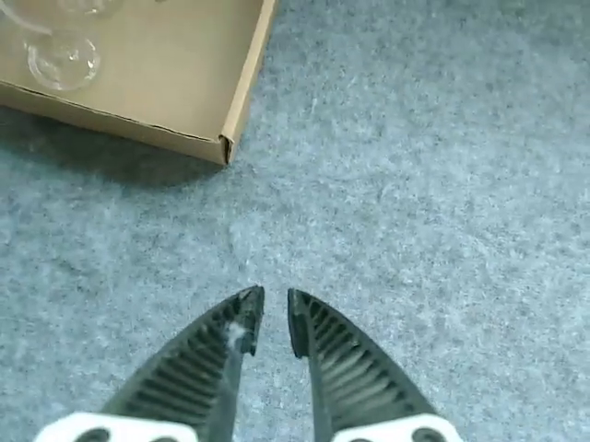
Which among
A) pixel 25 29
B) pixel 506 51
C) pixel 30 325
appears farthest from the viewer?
pixel 506 51

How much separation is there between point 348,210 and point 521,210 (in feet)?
0.352

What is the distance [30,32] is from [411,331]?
27.0cm

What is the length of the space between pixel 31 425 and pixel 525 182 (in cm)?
29.8

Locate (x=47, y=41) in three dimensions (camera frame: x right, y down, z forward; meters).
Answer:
(-0.145, -0.101, 0.232)

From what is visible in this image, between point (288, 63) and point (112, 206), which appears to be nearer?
point (112, 206)

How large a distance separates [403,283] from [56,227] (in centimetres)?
18.7

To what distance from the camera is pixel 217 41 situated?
9.74 inches

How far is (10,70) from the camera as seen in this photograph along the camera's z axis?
0.227 m

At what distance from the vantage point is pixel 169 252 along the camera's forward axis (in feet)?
0.723

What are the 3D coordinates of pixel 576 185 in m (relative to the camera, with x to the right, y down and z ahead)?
(0.171, -0.023, 0.263)

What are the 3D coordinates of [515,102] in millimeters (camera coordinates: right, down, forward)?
(135, -77, 269)

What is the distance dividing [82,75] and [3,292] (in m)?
0.122

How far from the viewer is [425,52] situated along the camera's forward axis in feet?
0.876

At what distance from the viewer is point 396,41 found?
0.871 feet

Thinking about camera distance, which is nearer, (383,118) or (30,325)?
(30,325)

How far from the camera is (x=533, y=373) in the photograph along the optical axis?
235 mm

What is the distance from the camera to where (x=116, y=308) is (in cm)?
21.1

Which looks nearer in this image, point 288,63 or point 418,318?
point 418,318

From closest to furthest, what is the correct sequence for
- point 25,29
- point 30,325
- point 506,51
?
point 30,325 < point 25,29 < point 506,51

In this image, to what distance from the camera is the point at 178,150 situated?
0.226 meters

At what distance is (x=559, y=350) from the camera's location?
0.784 ft

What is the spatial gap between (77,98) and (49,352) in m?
0.134
